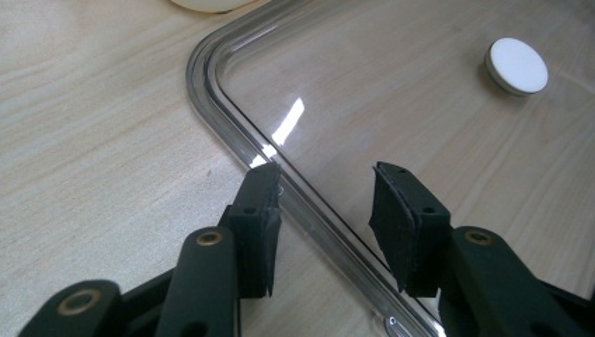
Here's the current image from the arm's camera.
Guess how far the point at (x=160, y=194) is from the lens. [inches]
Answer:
4.2 in
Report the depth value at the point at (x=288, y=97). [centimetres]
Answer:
13.6 cm
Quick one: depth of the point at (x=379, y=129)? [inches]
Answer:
5.6 in
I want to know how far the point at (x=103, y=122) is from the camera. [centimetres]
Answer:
11.1 cm
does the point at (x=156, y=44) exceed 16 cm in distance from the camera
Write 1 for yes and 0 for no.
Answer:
0
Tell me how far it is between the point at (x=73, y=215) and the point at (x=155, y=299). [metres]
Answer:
0.057 m
